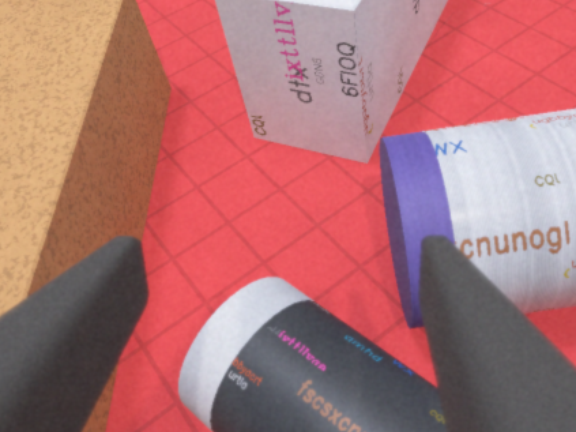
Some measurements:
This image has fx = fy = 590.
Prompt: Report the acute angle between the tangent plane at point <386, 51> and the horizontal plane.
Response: 90 degrees

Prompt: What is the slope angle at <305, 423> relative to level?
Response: 23 degrees

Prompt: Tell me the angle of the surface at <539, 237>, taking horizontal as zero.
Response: 48 degrees

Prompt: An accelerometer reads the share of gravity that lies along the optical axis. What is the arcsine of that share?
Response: 51 degrees

